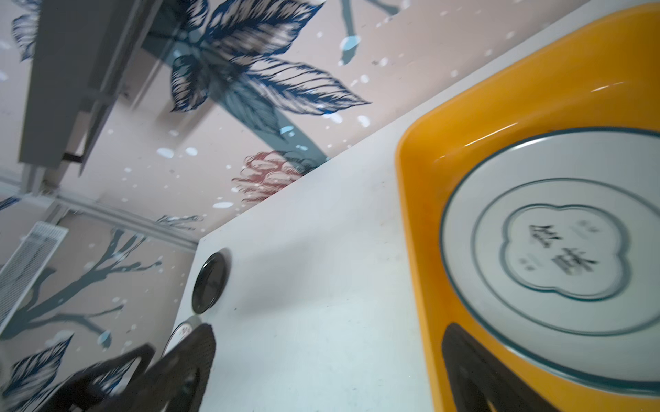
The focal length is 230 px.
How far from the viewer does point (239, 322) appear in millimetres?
485

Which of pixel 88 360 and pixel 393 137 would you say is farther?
pixel 88 360

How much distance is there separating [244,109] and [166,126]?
0.578 feet

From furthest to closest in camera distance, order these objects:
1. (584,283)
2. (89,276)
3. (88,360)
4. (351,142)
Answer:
1. (89,276)
2. (88,360)
3. (351,142)
4. (584,283)

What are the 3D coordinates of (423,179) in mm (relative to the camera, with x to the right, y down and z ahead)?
(127, -30, 312)

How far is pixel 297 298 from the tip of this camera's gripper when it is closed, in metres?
0.336

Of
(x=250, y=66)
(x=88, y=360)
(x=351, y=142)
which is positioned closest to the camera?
(x=250, y=66)

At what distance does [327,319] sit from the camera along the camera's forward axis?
35.1 cm

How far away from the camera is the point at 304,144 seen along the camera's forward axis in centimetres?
50.9

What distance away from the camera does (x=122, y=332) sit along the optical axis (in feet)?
2.116

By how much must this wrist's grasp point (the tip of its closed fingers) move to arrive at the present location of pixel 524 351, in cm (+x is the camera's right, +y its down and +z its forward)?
(14.2, 5.0, 7.2)

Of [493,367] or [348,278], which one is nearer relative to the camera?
[493,367]

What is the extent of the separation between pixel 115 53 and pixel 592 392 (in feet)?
1.570

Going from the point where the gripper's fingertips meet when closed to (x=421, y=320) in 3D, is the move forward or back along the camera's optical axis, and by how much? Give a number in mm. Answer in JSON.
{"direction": "forward", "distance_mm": 106}

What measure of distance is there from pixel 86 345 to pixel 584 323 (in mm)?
940

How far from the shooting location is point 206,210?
0.713 metres

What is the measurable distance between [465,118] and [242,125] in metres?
0.398

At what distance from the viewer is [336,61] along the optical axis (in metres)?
0.376

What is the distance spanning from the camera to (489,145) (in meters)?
0.292

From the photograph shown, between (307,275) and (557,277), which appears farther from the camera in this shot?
(307,275)

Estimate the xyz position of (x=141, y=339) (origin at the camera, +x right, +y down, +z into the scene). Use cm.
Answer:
(-54.4, 37.1, 66.9)

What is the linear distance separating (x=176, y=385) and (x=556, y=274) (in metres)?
0.250

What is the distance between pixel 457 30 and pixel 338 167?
0.915ft

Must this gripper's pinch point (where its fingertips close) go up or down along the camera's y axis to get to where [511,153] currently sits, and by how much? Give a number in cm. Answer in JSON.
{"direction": "up", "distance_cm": 9.5}

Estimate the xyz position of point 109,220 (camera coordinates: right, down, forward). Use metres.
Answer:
(-0.655, 0.049, 0.687)

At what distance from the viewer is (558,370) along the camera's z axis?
15.2cm

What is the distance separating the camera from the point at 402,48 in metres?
0.359
